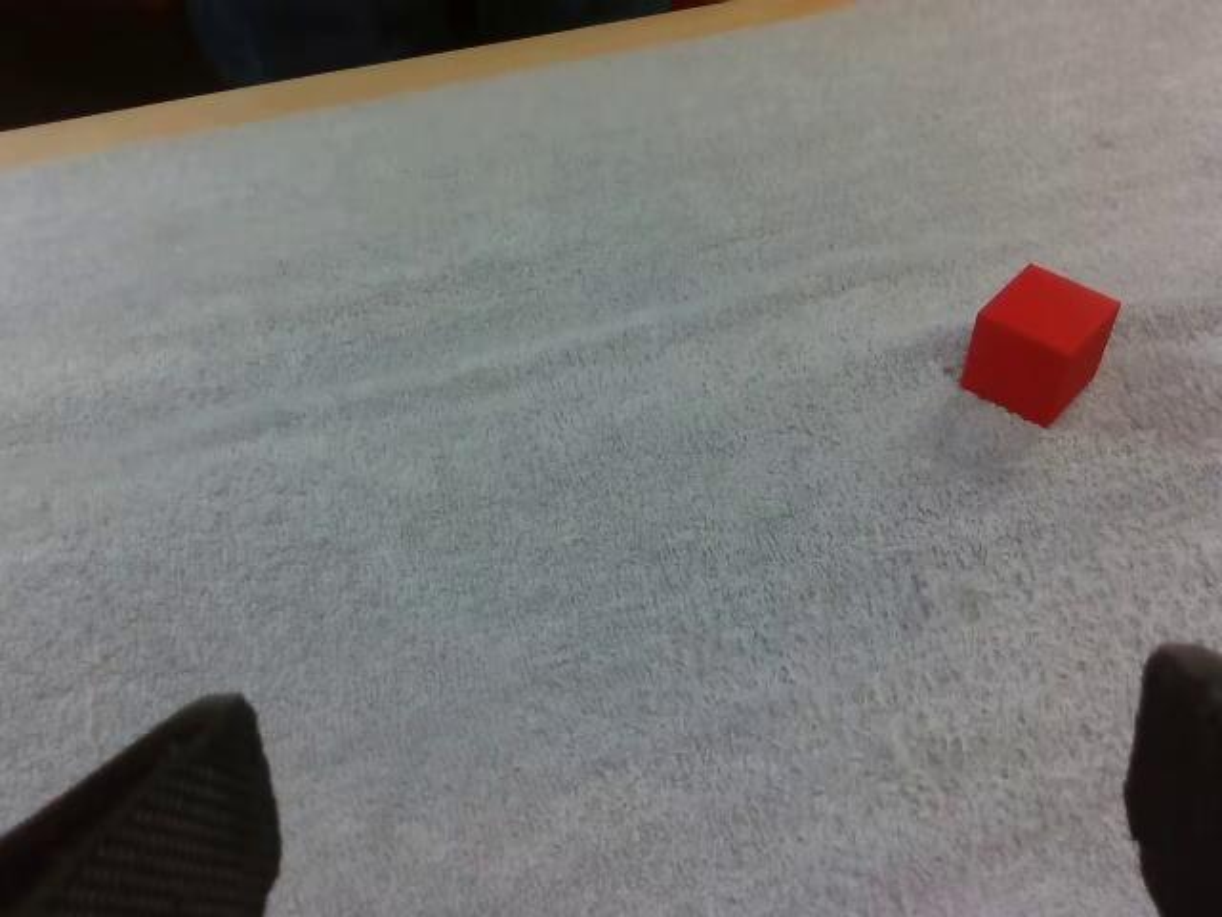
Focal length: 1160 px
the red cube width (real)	0.054 meters
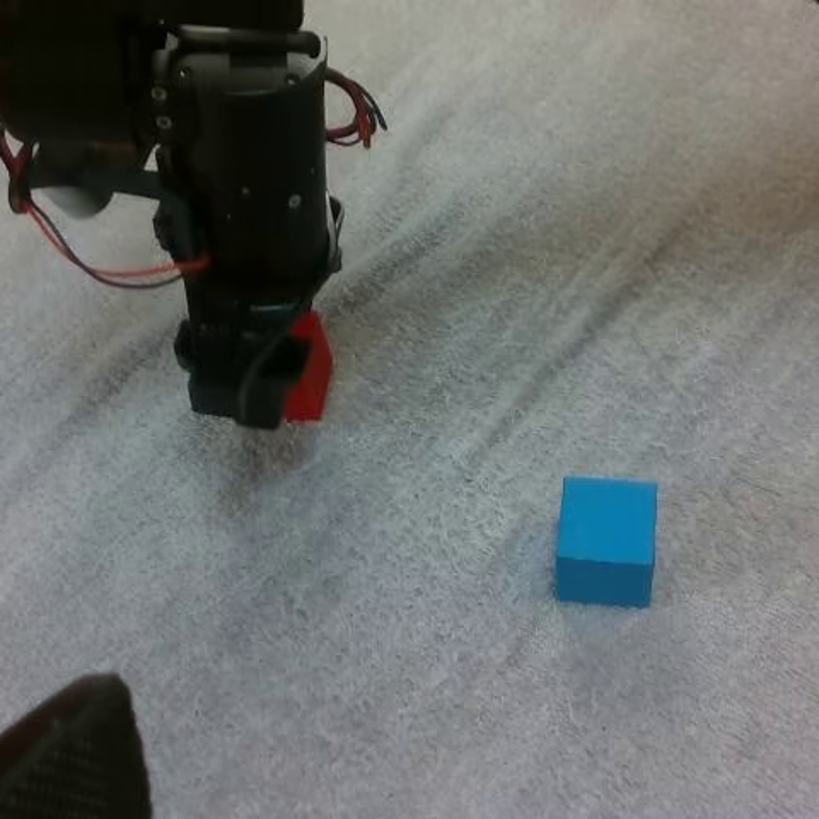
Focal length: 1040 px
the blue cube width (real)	0.039 meters
